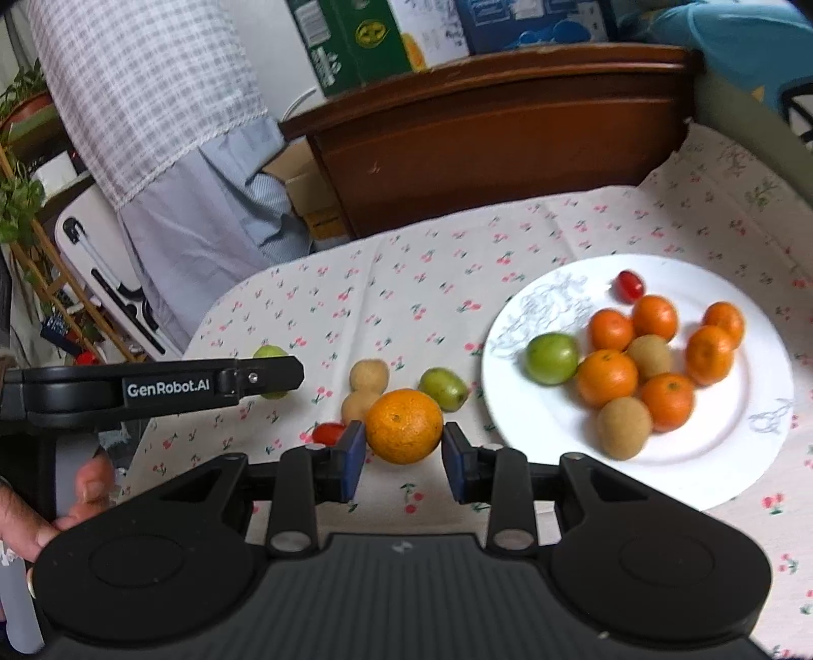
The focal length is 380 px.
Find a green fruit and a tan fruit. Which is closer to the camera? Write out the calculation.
Green fruit: at (552, 356), depth ~ 19.6 cm
Tan fruit: at (625, 420), depth ~ 15.3 cm
Depths: 15.3 < 19.6
Closer: tan fruit
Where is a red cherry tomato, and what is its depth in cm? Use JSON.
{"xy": [630, 290], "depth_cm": 22.6}
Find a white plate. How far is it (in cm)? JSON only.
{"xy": [695, 455], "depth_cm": 14.3}
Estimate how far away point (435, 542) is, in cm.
5.6
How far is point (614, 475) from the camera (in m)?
0.073
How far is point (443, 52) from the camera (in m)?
0.391
